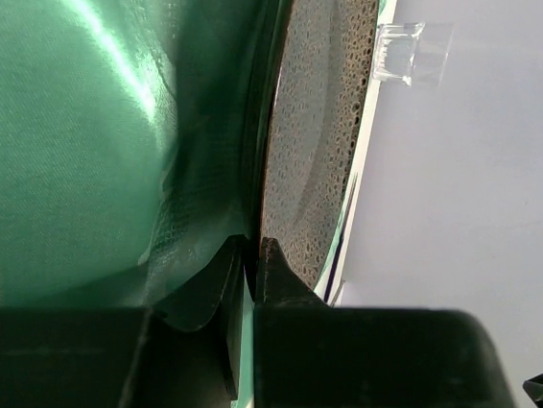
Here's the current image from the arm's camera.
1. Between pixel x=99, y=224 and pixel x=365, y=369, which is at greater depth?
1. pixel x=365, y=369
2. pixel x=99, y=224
2
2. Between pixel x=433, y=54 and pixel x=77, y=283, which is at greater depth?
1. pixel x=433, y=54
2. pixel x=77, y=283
1
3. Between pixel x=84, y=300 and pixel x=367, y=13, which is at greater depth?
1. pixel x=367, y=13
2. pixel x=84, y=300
1
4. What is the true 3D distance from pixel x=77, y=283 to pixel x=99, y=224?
16 millimeters
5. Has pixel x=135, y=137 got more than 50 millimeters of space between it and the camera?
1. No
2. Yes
2
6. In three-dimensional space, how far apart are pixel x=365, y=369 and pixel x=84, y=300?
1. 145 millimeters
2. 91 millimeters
2
